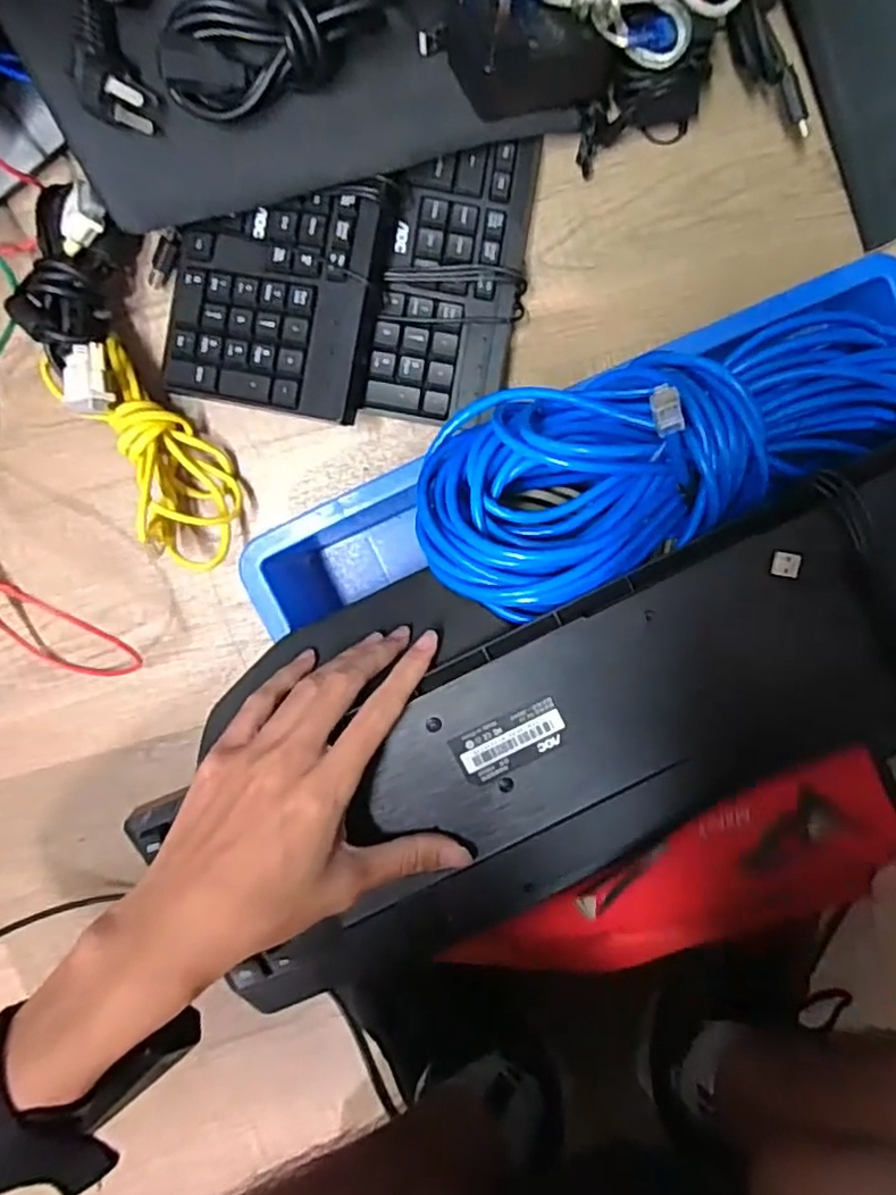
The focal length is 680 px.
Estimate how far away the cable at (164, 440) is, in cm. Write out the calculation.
Edge pixels: (102, 348), (251, 502)
Physical size ~ 14.0 cm
Apparent size = sqrt((251 - 102)**2 + (502 - 348)**2) = 214 px
Depth = focal length * physical size / apparent size = 680 * 14.0 / 214 = 44.5 cm
